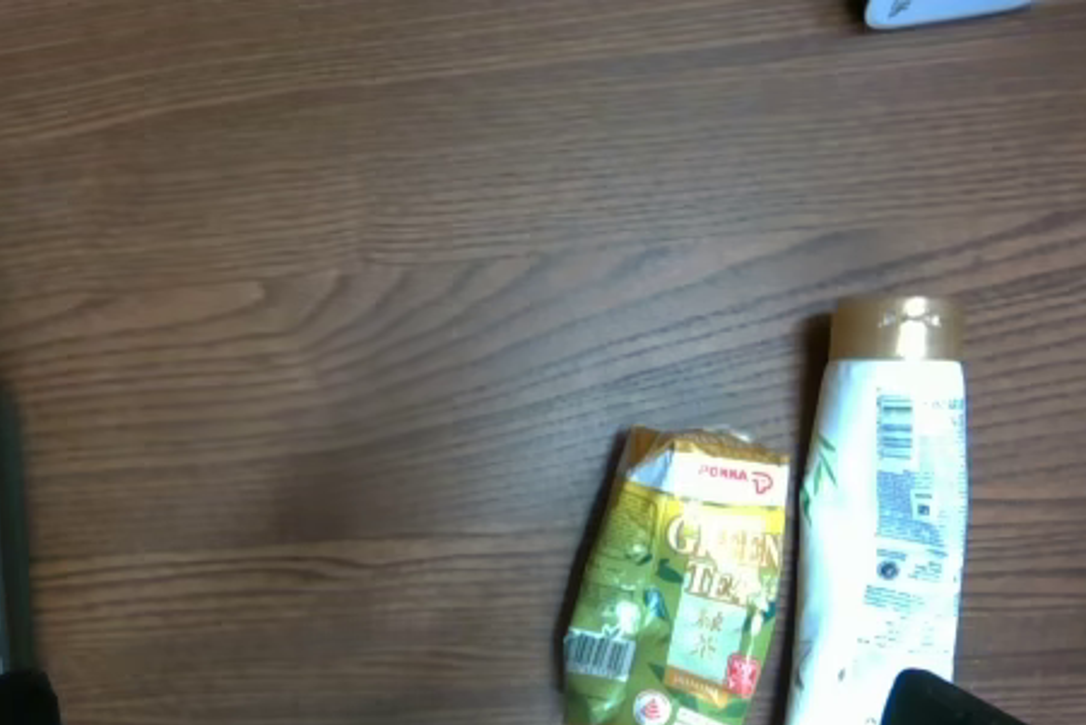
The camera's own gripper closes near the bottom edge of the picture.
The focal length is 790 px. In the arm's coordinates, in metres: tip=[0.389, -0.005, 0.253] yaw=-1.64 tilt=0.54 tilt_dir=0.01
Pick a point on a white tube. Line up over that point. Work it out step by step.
White tube: at (882, 490)
Spot straight below the gripper: (478, 556)
Gap right in the picture ≈ 0.159 m
Gap up in the picture ≈ 0.031 m
Picture right, in the arm's axes = (cos(yaw), sin(yaw)) = (cos(-1.64), sin(-1.64)) = (-0.069, -0.998)
Picture up, in the arm's axes = (-sin(yaw), cos(yaw)) = (0.998, -0.069)
Move = gap right * picture right + gap up * picture up = 0.159 * (-0.069, -0.998) + 0.031 * (0.998, -0.069) = (0.020, -0.161) m
Goal = tip + move = (0.389, -0.005) + (0.020, -0.161) = (0.409, -0.166) m
Length of the move = sqrt(0.020^2 + (-0.161)^2) = 0.162 m
Already lined up (within 0.02 m)? 0.162 >= 0.02, so no
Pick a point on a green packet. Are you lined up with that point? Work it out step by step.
Green packet: at (670, 637)
Spot straight below the gripper: (478, 556)
Gap right in the picture ≈ 0.078 m
Gap up in the picture ≈ -0.028 m
Picture right, in the arm's axes = (cos(yaw), sin(yaw)) = (cos(-1.64), sin(-1.64)) = (-0.069, -0.998)
Picture up, in the arm's axes = (-sin(yaw), cos(yaw)) = (0.998, -0.069)
Move = gap right * picture right + gap up * picture up = 0.078 * (-0.069, -0.998) + (-0.028) * (0.998, -0.069) = (-0.033, -0.076) m
Goal = tip + move = (0.389, -0.005) + (-0.033, -0.076) = (0.356, -0.081) m
Length of the move = sqrt((-0.033)^2 + (-0.076)^2) = 0.083 m
Lined up (within 0.02 m)? 0.083 >= 0.02, so no
